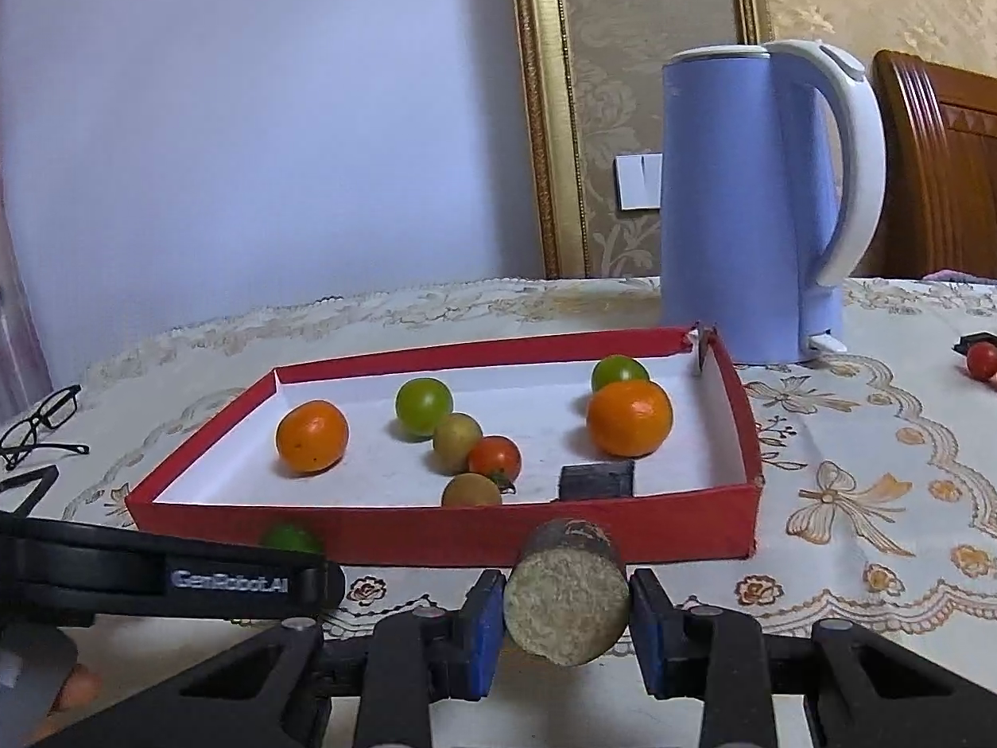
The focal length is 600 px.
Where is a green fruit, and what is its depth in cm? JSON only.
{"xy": [424, 402], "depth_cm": 33.6}
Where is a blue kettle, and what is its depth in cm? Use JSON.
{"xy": [761, 247], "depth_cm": 37.4}
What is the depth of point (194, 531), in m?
0.250
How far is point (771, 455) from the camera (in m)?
0.295
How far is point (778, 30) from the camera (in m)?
0.803
